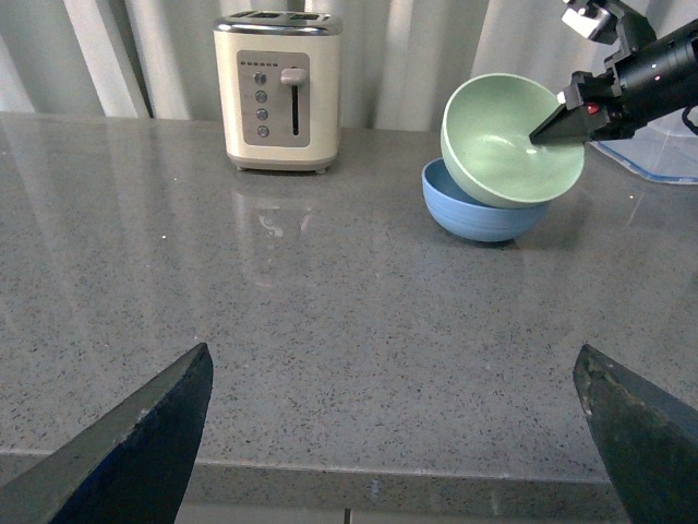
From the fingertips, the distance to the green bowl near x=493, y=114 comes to four hundred nineteen millimetres.
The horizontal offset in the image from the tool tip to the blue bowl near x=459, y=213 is ninety-six millimetres right.
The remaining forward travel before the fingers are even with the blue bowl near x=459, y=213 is three hundred three millimetres.
